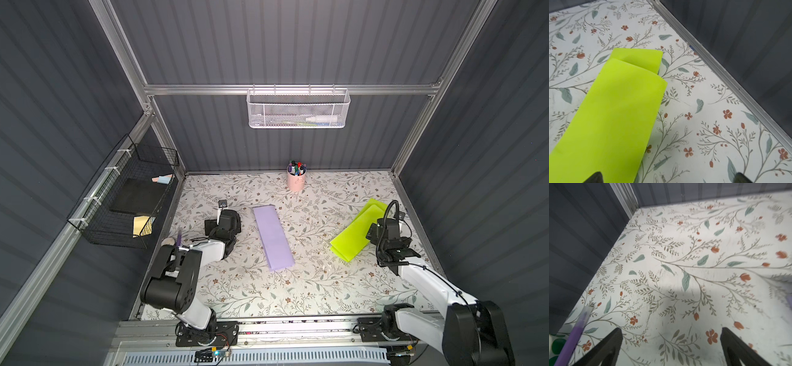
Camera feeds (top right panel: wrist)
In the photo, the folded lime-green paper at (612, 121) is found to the left of the gripper.
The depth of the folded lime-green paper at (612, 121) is 195mm.
